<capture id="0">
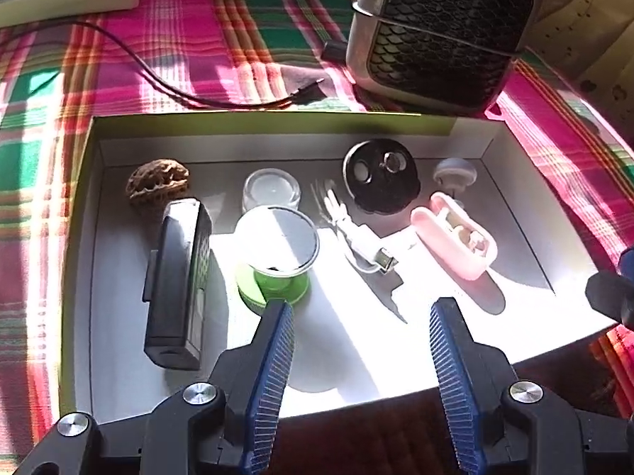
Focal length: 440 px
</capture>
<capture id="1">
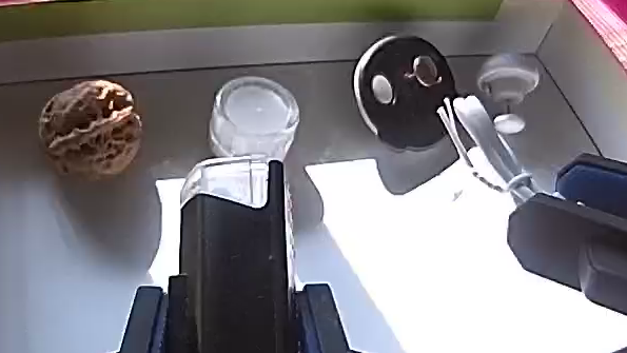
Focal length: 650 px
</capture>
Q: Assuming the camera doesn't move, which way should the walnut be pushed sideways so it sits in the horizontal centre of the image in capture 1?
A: right
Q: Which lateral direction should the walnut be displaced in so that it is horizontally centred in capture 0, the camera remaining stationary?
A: right
